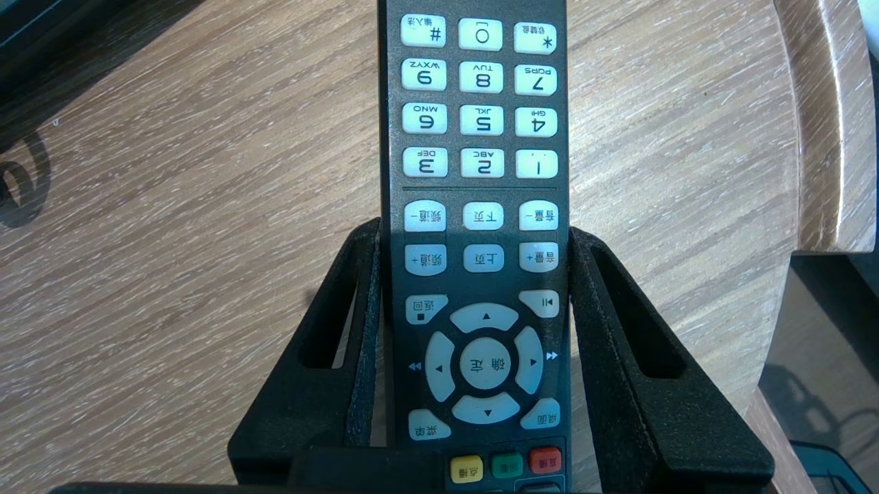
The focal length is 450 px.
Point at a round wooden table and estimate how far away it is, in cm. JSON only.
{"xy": [831, 136], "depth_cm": 14.0}
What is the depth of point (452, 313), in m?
0.130
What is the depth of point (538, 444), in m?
0.133
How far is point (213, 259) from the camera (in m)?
0.142
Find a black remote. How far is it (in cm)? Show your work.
Position in the image: (481, 123)
Edges: (382, 247), (566, 244)
Span in pixels = sqrt((566 - 382)**2 + (247 - 244)**2) = 184 px
Physical span ~ 5.6 cm
Depth = focal length * physical span / span in pixels = 450 * 5.6 / 184 = 13.7 cm
